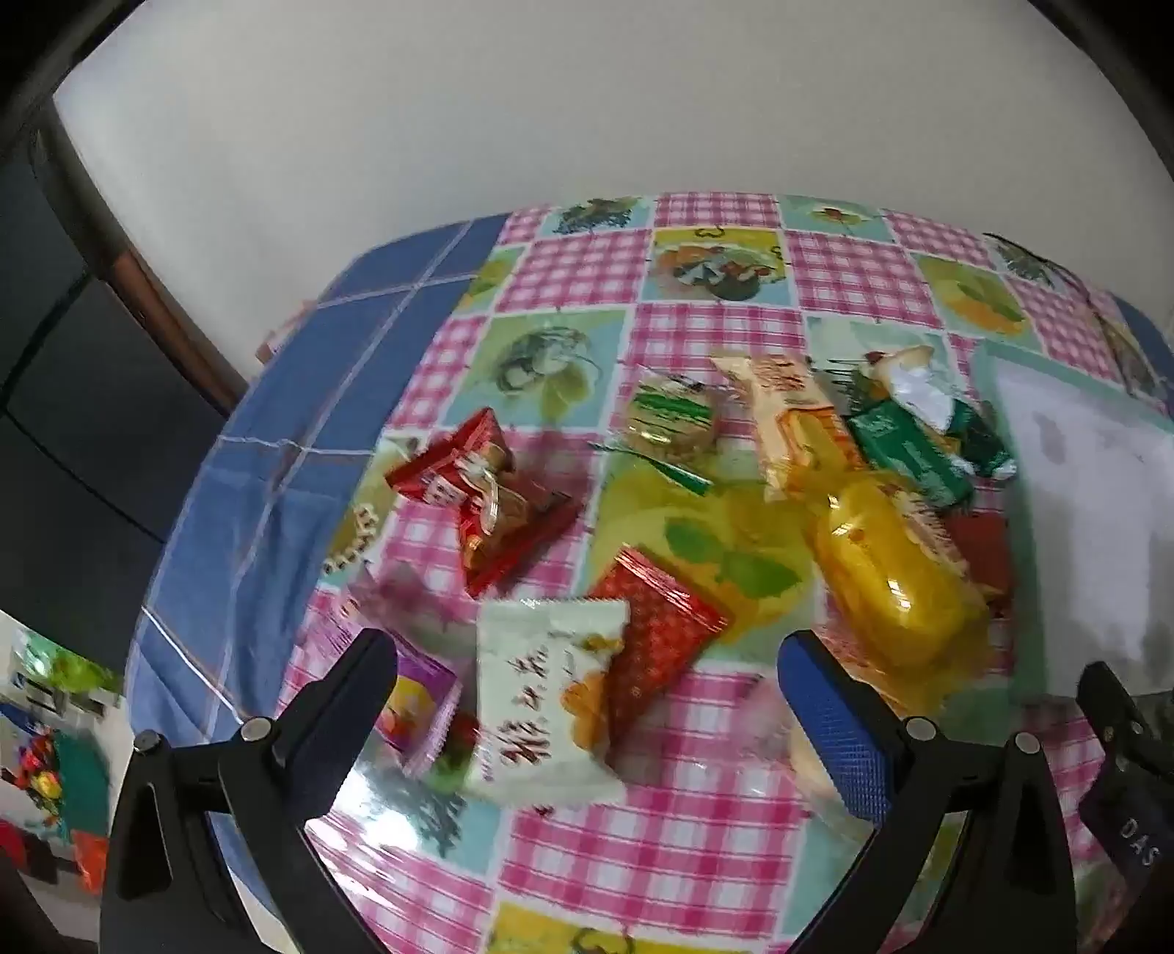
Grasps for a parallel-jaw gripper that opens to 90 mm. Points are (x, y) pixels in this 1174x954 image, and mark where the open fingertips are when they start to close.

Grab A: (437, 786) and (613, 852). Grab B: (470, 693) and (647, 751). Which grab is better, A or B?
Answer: B

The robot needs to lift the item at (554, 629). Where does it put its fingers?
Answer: [[473, 701], [641, 709]]

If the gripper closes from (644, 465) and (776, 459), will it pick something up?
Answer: No

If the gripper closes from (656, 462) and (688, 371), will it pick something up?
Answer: No

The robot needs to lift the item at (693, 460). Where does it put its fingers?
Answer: [[608, 429], [737, 443]]

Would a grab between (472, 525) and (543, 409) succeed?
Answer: No

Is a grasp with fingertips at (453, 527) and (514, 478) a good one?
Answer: No

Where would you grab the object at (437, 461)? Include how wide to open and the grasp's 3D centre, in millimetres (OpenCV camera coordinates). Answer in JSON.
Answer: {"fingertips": [[429, 544], [538, 461]], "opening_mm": 72, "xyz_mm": [-53, -1, 232]}

